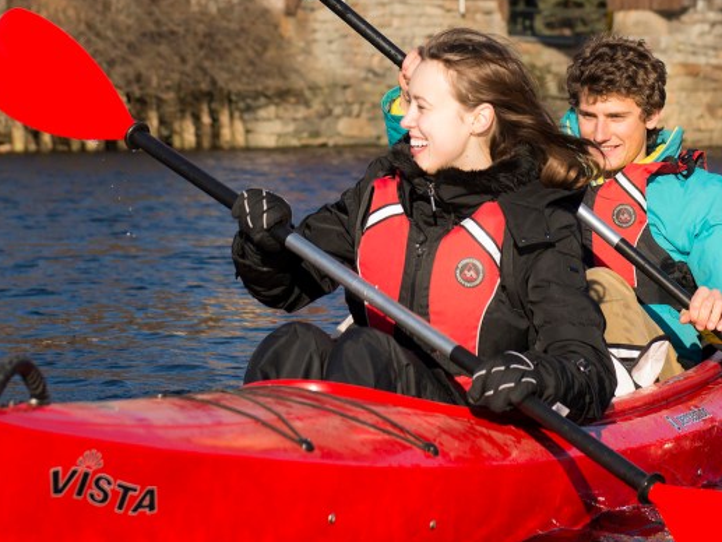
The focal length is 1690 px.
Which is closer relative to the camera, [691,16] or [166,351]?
[166,351]

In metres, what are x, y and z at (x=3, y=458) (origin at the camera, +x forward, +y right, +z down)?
(2.97, -0.63, 0.33)

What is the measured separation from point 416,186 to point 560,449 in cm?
71

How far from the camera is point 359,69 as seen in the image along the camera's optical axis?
78.8ft

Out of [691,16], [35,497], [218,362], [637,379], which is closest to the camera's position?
[35,497]

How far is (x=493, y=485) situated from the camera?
3827 millimetres

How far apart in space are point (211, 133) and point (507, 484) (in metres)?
19.3

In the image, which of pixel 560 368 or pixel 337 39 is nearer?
pixel 560 368

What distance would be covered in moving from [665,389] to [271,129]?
750 inches

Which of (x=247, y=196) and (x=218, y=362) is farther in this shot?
(x=218, y=362)

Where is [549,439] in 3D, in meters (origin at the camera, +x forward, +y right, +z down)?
(3.99, 0.45, 0.40)

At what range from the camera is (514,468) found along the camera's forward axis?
3.86m

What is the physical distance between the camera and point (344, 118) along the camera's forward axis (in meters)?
23.9

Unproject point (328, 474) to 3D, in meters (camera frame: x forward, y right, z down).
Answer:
(3.44, -0.07, 0.41)

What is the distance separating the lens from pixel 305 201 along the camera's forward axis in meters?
14.4

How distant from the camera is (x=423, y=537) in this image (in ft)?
12.3

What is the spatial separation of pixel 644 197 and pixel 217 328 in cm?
322

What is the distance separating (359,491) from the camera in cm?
352

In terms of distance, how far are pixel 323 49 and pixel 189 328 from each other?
16346 millimetres

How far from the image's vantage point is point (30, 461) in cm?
300

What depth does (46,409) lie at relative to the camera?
3.09m

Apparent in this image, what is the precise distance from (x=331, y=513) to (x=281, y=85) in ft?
65.2

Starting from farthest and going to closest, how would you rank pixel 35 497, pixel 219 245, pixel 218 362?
pixel 219 245, pixel 218 362, pixel 35 497
